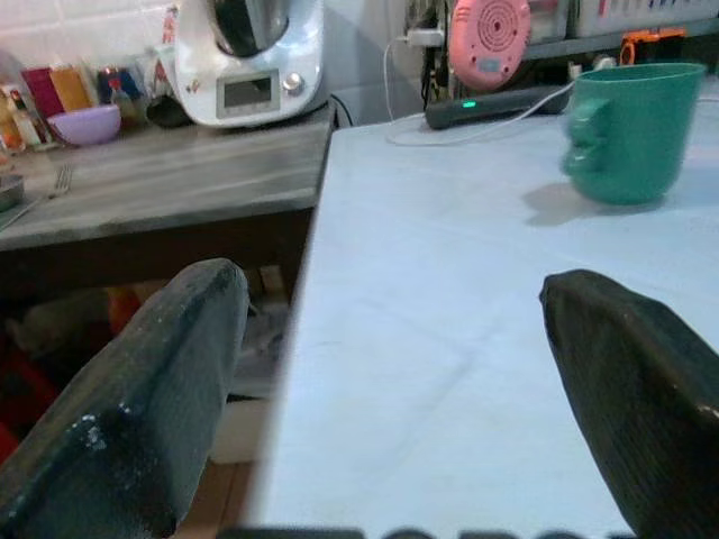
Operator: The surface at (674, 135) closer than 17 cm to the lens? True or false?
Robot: false
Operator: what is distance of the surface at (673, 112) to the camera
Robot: The camera is 29.7 cm from the surface at (673, 112).
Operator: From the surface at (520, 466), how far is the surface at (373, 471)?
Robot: roughly 5.4 cm
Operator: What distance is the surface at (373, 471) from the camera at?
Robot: I'd estimate 17.2 cm.
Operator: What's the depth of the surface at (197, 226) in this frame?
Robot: It's about 50.3 cm away.
